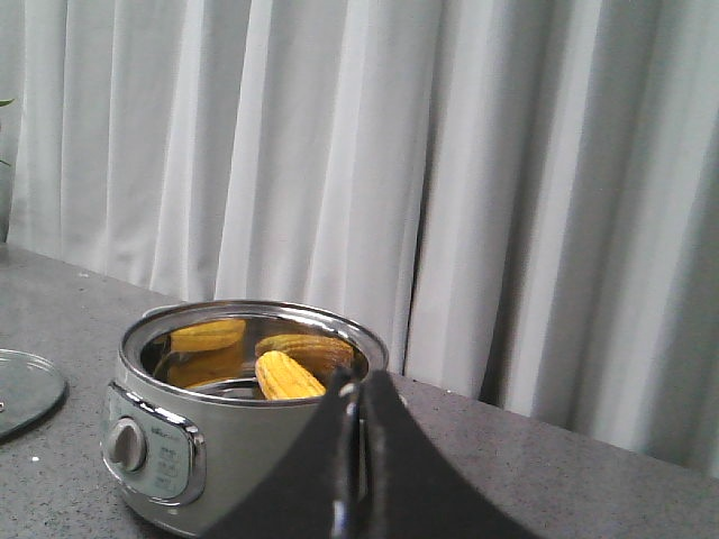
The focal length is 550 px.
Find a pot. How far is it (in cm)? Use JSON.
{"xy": [193, 437], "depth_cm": 39.5}
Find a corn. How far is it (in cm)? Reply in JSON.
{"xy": [283, 378], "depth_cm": 52.5}
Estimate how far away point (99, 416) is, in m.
0.604
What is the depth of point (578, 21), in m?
0.653
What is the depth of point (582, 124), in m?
0.654
